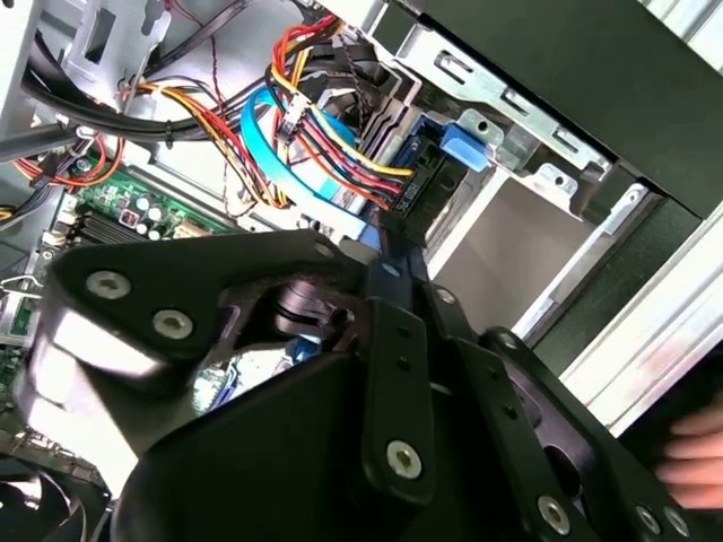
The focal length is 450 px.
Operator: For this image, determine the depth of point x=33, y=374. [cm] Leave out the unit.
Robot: 7.2
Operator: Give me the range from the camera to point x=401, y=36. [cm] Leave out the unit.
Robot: 13.3
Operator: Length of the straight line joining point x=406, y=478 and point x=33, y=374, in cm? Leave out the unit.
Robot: 6.1
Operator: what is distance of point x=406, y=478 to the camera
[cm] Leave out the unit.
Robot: 6.2
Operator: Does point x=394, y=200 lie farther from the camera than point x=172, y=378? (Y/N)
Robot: Y
